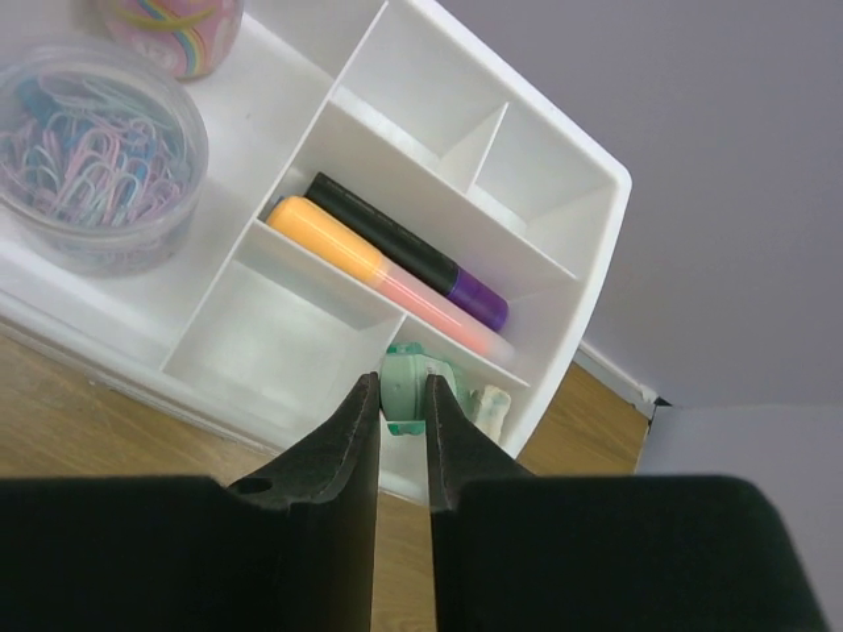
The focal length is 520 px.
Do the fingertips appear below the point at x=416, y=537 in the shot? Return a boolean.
False.
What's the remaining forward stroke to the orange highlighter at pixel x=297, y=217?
0.062 m.
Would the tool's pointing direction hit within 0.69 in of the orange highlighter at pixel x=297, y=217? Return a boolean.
False
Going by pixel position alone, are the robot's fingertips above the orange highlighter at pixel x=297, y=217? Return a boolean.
False.
